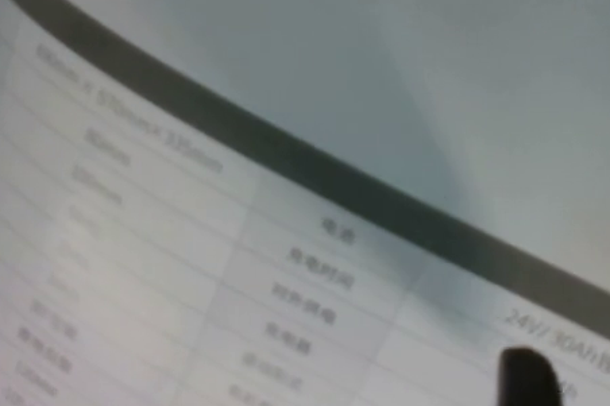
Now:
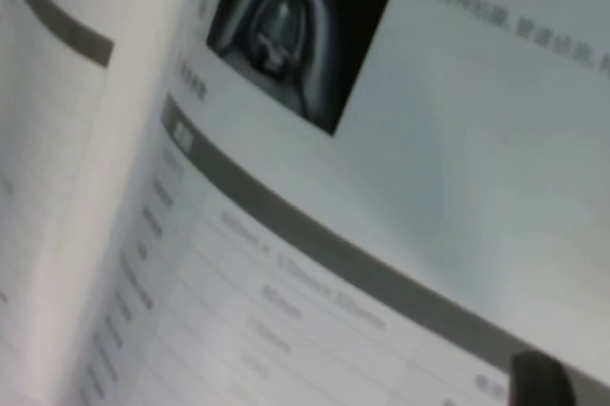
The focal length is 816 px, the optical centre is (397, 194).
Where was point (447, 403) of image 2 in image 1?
[294, 252]
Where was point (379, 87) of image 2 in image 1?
out of view
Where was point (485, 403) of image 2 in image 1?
[334, 249]
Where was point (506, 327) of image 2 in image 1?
[355, 161]
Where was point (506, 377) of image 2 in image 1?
[356, 218]
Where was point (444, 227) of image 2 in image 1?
[282, 47]
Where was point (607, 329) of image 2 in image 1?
[464, 158]
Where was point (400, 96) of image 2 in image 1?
out of view
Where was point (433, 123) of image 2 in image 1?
out of view
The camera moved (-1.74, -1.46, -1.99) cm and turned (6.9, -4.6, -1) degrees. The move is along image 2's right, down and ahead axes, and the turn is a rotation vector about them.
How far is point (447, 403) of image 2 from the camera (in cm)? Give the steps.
Match in image 1: (294, 252)
Lens distortion: small
Corrected for the turn = (294, 252) rotated by (-6.9, 4.6, 1) degrees = (357, 350)
Shift in x = 357 - 447 = -90 px
Pixels from centre = 357 - 397 = -40 px
Depth = (focal length * move right - pixels from centre * move ahead) / shift = (816 * (-1.74) - (-40) * (-1.99)) / (-90) = (-1419.84 - 79.6) / (-90) = -1499.44 / (-90) = 16.7 cm
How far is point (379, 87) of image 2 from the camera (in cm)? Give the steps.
Match in image 1: out of view, so can't triangulate
Depth ≈ 16.5 cm
